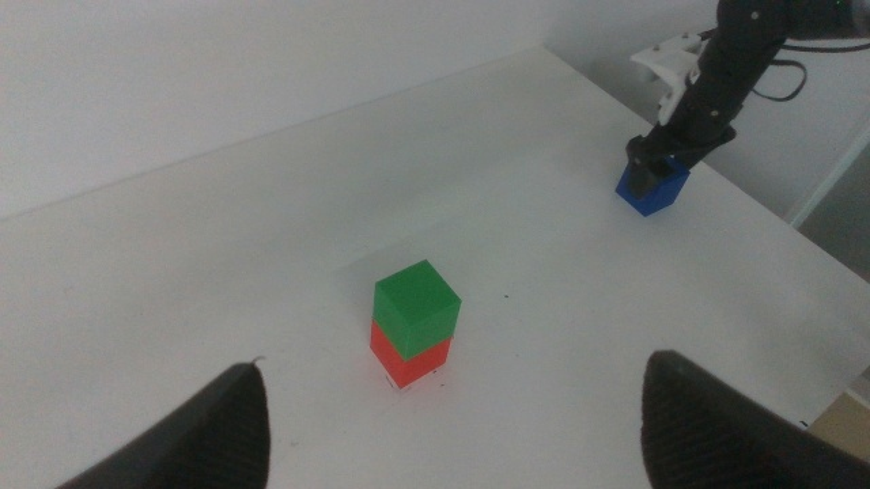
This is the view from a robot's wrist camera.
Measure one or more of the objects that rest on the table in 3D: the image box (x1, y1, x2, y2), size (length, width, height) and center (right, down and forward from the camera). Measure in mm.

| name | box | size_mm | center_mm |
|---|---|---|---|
| red cube | [370, 319, 451, 388] | [67, 37, 41] | [-25, 100, 528] |

